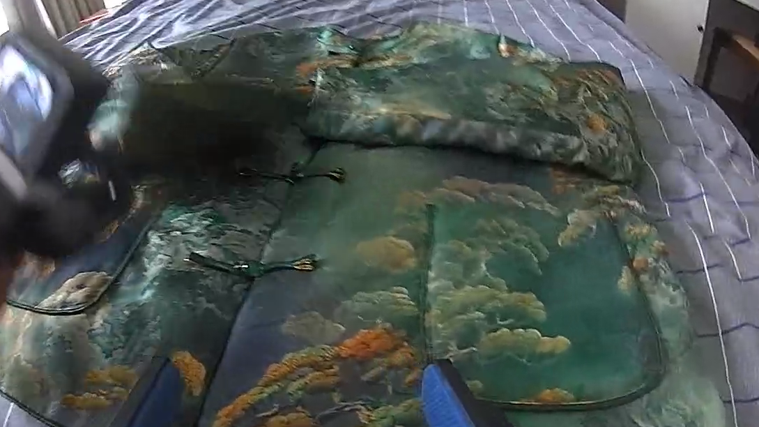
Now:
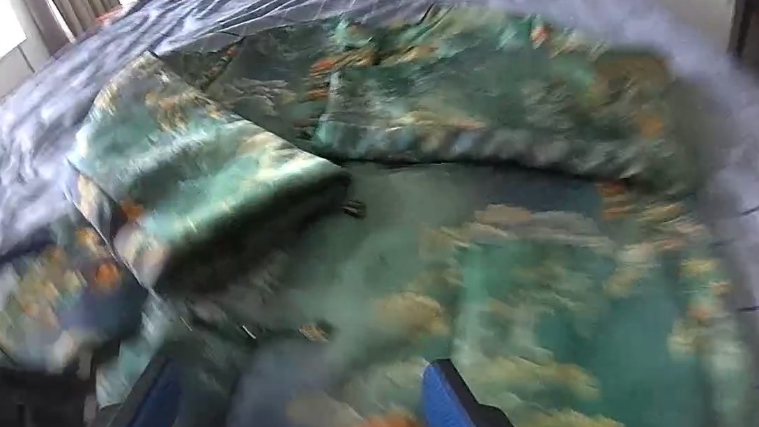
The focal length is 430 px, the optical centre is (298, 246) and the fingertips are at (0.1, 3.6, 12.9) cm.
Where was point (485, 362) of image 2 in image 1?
[453, 289]
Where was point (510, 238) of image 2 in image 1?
[472, 200]
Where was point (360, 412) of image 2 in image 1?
[347, 327]
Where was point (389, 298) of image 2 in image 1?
[369, 241]
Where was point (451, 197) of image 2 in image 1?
[421, 169]
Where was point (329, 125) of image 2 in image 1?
[315, 112]
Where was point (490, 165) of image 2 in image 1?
[455, 149]
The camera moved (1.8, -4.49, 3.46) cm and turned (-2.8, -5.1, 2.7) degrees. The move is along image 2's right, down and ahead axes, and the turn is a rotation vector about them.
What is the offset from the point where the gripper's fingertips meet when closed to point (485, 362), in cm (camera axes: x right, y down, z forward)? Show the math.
In image 1: (453, 289)
Lens distortion: too large to triangulate
Depth ≈ 17.6 cm
Right of the camera ≈ 8.4 cm
Down from the camera ≈ 5.2 cm
From the fingertips = (right, down, depth) - fingertips = (8.4, 5.2, 17.6) - (0.1, 3.6, 12.9) = (8.3, 1.6, 4.7) cm
Would the fingertips close on that exact spot? no
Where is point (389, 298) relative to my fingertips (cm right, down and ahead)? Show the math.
In image 1: (369, 241)
Lens distortion: small
Without the rotation = (369, 241) rotated by (2.8, 5.1, -2.7) degrees = (408, 215)
Shift in y = 215 - 298 = -83 px
Pixels from centre = 215 - 246 = -31 px
Depth = (focal length · move down - pixels from centre · move ahead) / shift = (430 · (-4.49) - (-31) · 3.46) / (-83) = (-1930.7 - (-107.26)) / (-83) = -1823.44 / (-83) = 22.0 cm
Right of the camera = (x - centre x) · depth / focal length = (389 - 298) · 22.0 / 430 = 4.7 cm
Down from the camera = (y - centre y) · depth / focal length = (298 - 246) · 22.0 / 430 = 2.7 cm
From the fingertips = (right, down, depth) - fingertips = (4.7, 2.7, 22.0) - (0.1, 3.6, 12.9) = (4.6, -0.9, 9.1) cm
Would the fingertips close on that exact spot? no
